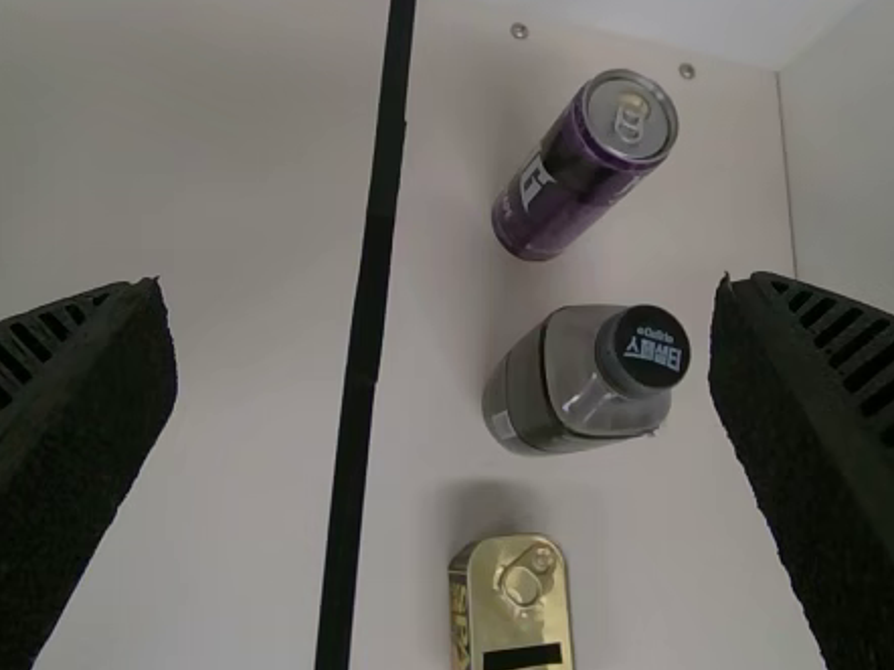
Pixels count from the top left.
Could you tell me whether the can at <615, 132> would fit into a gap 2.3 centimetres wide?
no
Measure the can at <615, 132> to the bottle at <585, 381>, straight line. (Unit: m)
Around 0.126 metres.
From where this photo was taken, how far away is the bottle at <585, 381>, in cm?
36.5 centimetres, roughly.
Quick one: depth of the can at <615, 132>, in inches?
Looks like 15.8 inches.
